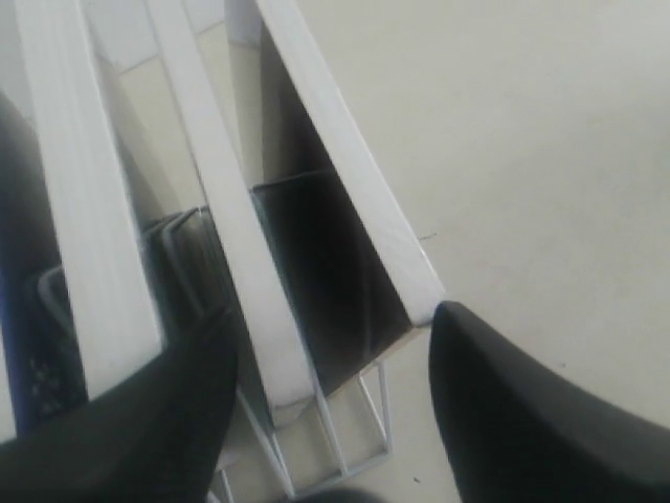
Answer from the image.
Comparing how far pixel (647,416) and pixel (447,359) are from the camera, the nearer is pixel (447,359).
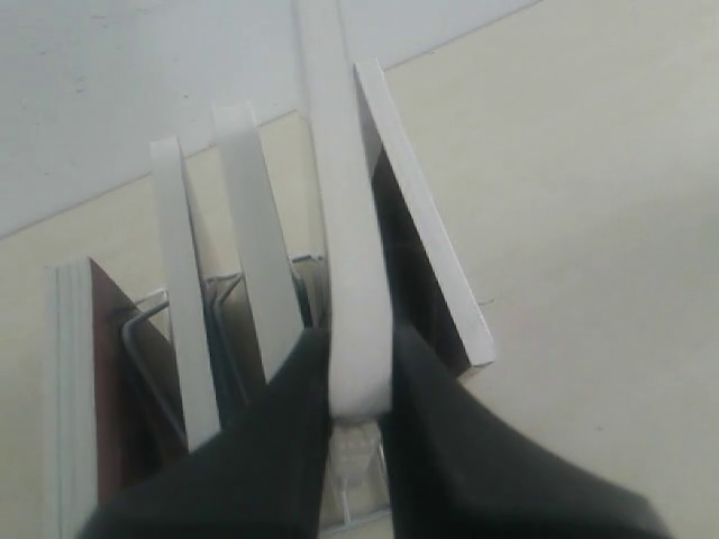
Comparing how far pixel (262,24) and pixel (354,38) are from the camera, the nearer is pixel (262,24).
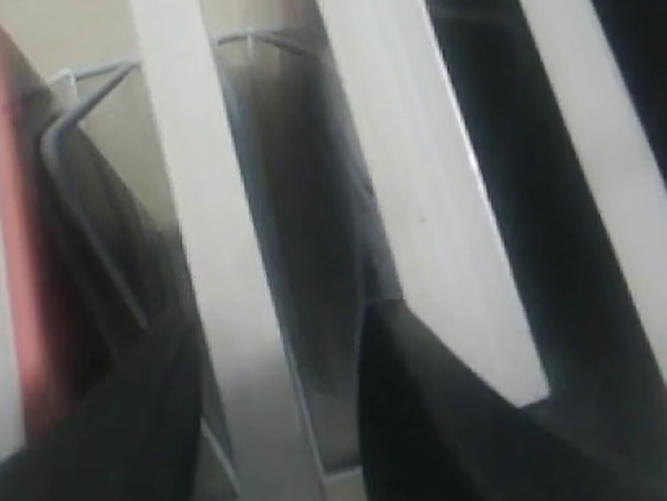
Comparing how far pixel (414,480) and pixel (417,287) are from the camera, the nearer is pixel (414,480).
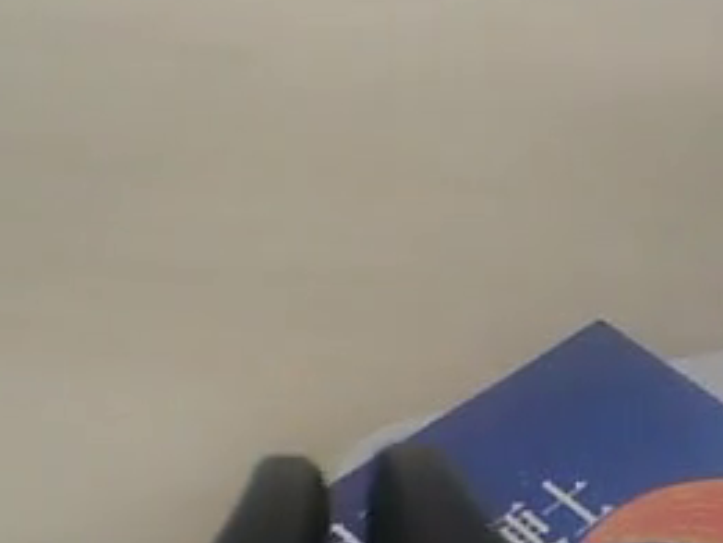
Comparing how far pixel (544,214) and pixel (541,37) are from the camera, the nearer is pixel (544,214).
